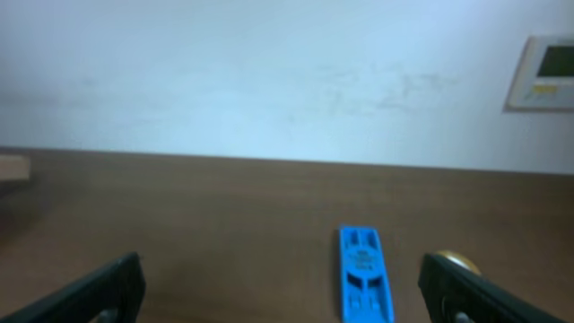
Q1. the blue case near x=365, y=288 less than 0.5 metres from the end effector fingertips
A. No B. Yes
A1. B

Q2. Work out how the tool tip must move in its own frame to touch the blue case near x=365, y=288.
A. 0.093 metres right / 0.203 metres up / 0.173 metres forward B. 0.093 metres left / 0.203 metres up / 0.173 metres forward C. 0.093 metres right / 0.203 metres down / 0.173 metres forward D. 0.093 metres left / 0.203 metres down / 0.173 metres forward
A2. C

